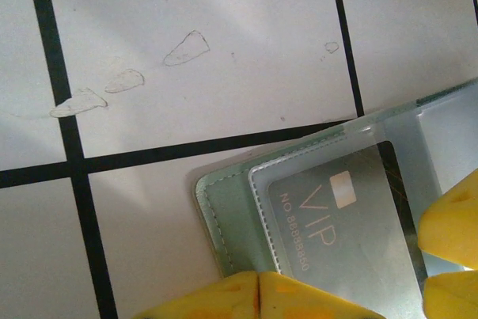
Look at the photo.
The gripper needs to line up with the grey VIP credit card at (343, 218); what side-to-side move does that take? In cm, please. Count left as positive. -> -3.0
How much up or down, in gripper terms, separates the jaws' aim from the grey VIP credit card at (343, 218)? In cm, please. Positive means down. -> -1.1
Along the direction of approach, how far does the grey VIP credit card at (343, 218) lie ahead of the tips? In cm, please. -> 1.9
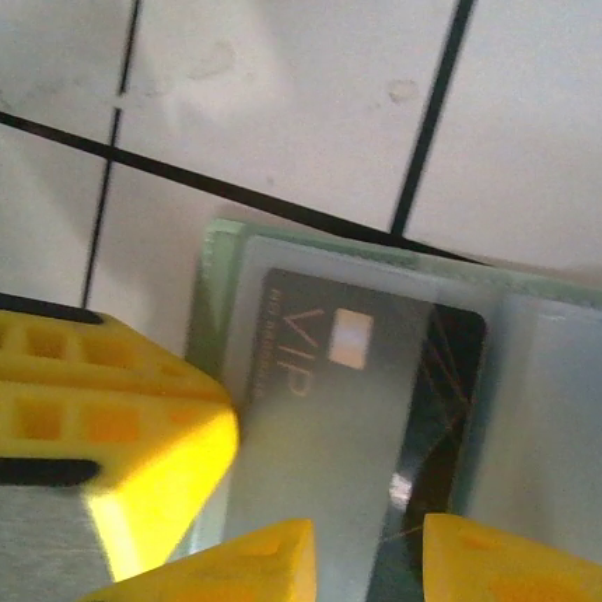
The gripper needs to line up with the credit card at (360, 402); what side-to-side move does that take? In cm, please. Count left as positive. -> +0.1
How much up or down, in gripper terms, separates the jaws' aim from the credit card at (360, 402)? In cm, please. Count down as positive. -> -1.3
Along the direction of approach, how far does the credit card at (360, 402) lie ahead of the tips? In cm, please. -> 2.4
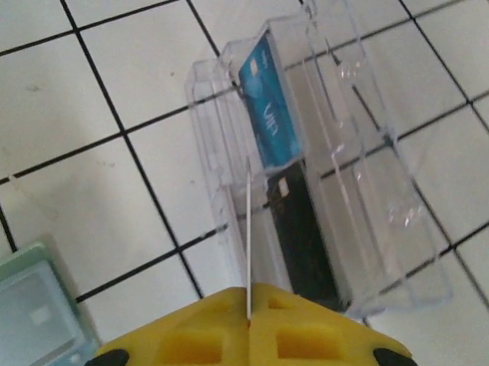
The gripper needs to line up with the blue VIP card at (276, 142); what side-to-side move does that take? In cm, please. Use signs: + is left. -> -2.3
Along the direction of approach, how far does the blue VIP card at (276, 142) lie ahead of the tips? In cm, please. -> 17.7
